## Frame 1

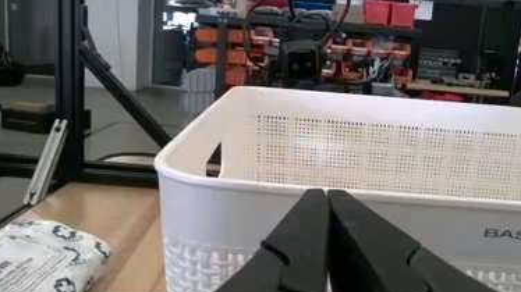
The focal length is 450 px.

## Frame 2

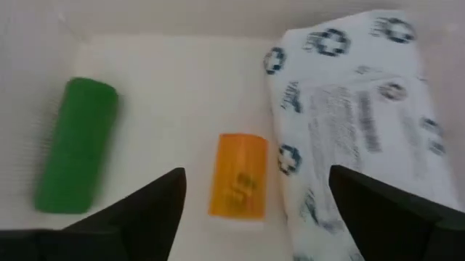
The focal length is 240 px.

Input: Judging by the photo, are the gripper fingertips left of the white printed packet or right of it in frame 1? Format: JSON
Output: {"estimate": "right"}
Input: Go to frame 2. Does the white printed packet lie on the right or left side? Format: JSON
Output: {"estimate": "right"}
